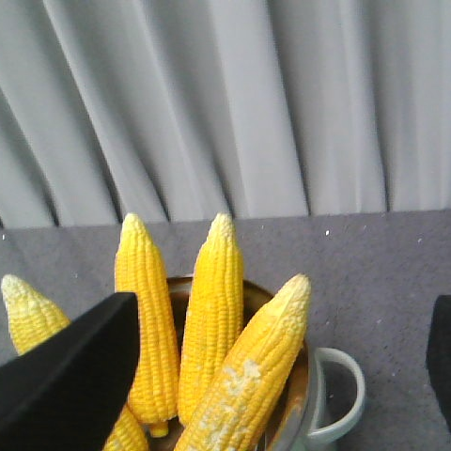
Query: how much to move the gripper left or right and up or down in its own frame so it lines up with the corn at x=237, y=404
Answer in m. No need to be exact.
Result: left: 0.03 meters, then down: 0.17 meters
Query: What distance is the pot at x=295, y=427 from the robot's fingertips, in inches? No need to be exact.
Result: 9 inches
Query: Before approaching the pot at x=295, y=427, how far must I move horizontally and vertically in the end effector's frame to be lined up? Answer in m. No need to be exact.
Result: right: 0.01 meters, then down: 0.17 meters
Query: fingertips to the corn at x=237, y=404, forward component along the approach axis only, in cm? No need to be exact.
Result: 16 centimeters
